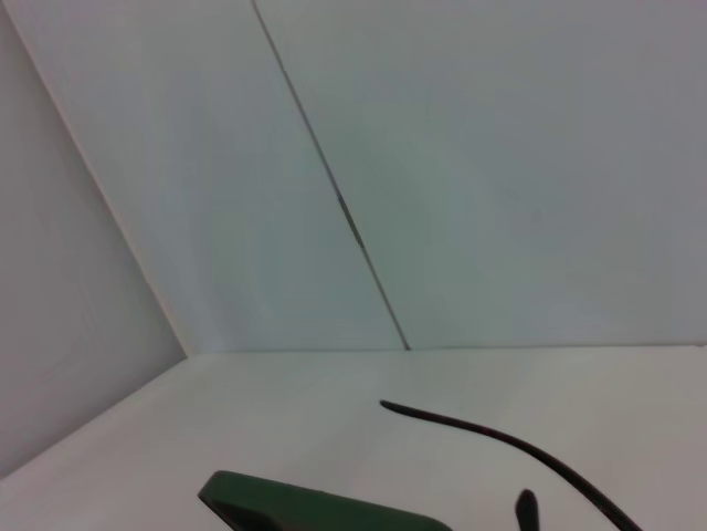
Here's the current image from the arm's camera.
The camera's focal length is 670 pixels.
What's farther from the viewpoint: the surface at (115, 281) or the surface at (315, 269)?

surface at (115, 281)

Estimate the true distance between the surface at (622, 175) and the surface at (287, 269). Give it in m.

0.361

At what distance from the camera does the surface at (622, 175) appear (m)?

0.421

When you look at this picture and think about how far things are from the camera, which would you say is nearer, the surface at (150, 247) or the surface at (452, 337)?

surface at (452, 337)

